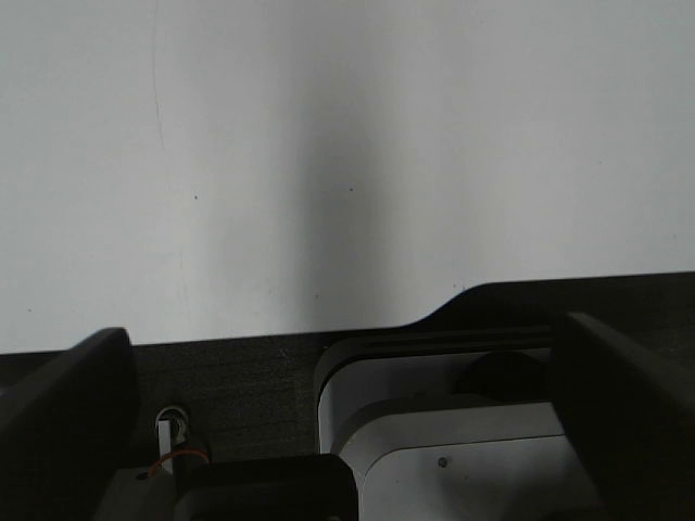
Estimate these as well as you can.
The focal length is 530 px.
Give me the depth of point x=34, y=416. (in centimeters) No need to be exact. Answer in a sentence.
The depth is 8 cm.
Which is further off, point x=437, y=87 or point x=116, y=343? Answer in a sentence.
Point x=437, y=87, it's more distant.
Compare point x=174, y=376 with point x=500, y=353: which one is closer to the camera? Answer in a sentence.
It's point x=500, y=353.
